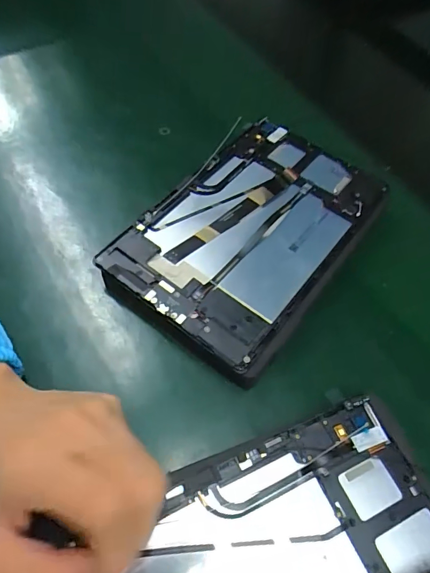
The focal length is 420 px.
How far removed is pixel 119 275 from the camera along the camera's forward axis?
0.328 metres

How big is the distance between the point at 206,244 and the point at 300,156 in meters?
0.150

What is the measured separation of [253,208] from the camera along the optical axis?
1.221 ft

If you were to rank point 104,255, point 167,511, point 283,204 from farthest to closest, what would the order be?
point 283,204, point 104,255, point 167,511

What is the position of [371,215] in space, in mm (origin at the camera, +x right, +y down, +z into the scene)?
(141, -64, 376)

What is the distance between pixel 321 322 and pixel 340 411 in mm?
75

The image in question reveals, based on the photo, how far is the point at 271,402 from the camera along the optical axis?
311mm

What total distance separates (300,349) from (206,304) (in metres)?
0.080

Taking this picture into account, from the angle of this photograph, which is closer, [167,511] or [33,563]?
[33,563]

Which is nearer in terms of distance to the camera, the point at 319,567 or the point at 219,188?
the point at 319,567

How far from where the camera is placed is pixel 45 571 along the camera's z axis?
7.58 inches

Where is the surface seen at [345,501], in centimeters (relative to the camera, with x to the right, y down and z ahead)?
(8.0, 13.1, 25.4)

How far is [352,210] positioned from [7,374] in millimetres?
306

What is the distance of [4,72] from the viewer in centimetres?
57.2

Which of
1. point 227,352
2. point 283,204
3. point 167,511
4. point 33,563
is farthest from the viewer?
point 283,204

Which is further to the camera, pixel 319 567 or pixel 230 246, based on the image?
pixel 230 246

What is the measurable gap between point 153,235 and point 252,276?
0.091m

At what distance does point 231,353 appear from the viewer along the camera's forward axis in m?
0.296

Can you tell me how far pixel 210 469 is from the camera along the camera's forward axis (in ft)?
0.848

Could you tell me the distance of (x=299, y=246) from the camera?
0.354 metres

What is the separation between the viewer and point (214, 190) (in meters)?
0.385

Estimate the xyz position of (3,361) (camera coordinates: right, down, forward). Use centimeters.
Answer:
(-13.4, 4.7, 26.5)

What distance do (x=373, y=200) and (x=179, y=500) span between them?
0.298 meters
